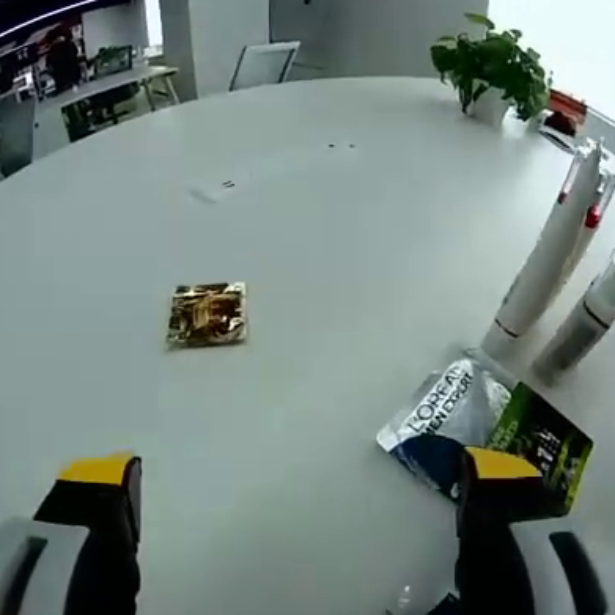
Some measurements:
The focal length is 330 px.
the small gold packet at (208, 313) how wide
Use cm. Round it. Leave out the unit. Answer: 7
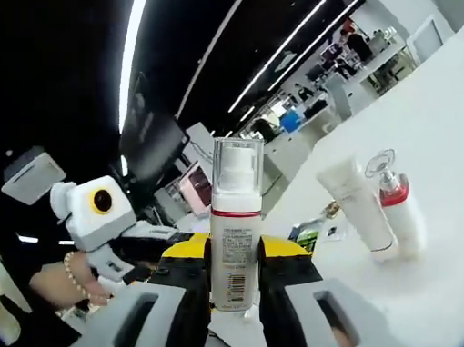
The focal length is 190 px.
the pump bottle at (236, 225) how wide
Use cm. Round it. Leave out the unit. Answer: 3
